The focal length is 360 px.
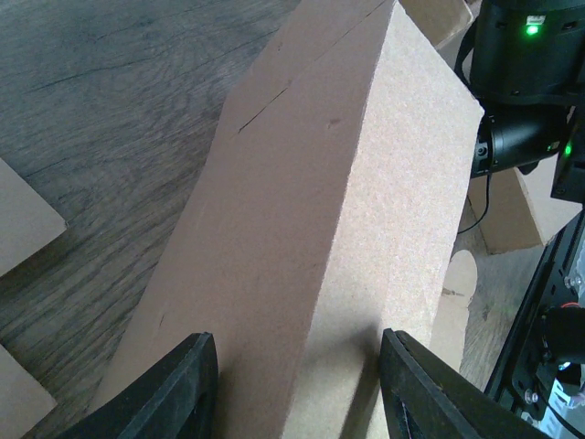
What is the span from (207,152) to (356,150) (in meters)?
0.19

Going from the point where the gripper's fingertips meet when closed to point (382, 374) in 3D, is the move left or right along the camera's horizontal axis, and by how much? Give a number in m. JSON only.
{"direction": "right", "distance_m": 0.022}

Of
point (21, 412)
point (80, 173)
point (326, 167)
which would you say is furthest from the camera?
point (80, 173)

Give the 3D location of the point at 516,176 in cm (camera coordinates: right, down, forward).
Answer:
(22.9, -4.7, 36.8)

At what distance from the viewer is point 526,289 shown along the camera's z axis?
1.477 ft

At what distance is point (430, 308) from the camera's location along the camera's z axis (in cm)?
11.0

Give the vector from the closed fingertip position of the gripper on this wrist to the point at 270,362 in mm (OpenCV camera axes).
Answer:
(-7, -2, -12)

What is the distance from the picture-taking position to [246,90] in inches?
8.21

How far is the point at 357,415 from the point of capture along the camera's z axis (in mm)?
86

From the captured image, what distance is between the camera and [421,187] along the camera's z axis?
0.11m

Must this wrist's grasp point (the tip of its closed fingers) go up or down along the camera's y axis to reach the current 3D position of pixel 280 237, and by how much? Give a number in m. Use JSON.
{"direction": "up", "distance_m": 0.030}

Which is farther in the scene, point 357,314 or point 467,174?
point 467,174

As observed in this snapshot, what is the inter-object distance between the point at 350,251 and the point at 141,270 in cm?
18.0

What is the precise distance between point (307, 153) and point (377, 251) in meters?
0.04

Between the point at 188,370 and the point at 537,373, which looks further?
the point at 537,373

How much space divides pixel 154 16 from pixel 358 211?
260mm

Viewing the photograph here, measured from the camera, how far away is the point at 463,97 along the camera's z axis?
135mm

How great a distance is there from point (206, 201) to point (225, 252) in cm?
6.0

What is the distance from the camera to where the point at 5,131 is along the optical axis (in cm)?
20.5

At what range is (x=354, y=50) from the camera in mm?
116

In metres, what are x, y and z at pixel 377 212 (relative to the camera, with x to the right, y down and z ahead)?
(0.022, -0.003, 0.097)

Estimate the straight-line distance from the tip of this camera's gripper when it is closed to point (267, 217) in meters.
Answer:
0.04

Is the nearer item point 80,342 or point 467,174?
point 467,174

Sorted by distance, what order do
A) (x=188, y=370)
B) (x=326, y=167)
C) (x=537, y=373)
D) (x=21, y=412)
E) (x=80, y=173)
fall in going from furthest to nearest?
(x=537, y=373), (x=80, y=173), (x=21, y=412), (x=326, y=167), (x=188, y=370)

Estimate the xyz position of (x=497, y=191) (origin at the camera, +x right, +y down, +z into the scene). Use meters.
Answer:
(0.221, -0.034, 0.389)

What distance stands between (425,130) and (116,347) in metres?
0.21

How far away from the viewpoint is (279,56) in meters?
0.18
